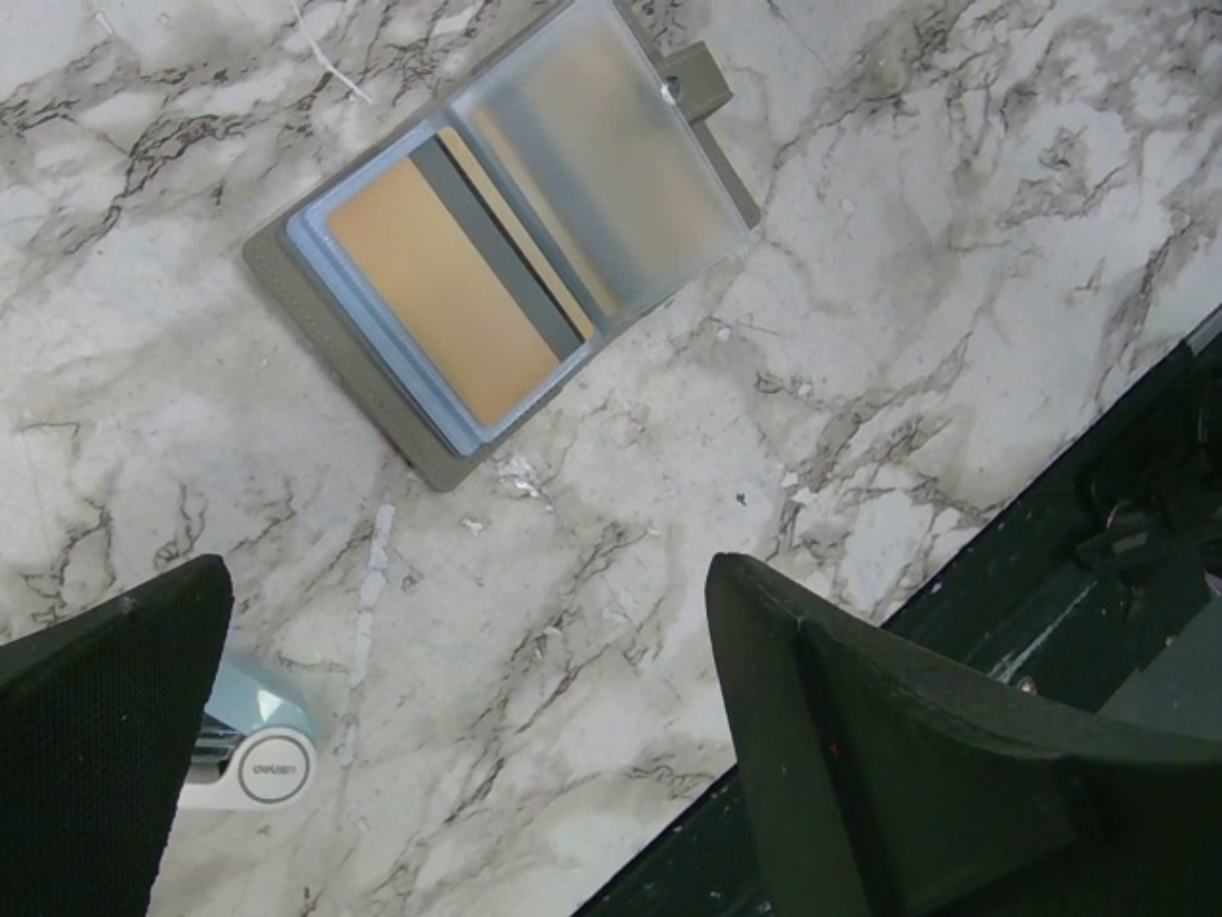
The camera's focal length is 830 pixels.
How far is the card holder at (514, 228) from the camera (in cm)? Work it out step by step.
Physical size ≈ 16.3 cm
Opposite edges: (339, 373), (715, 66)
Size in the image = √((715 − 339)² + (373 − 66)²) = 485 px
Depth = focal length × physical size / size in the image = 830 × 16.3 / 485 = 27.9 cm
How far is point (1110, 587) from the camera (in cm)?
41.4
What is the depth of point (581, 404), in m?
0.307
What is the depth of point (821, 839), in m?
0.098
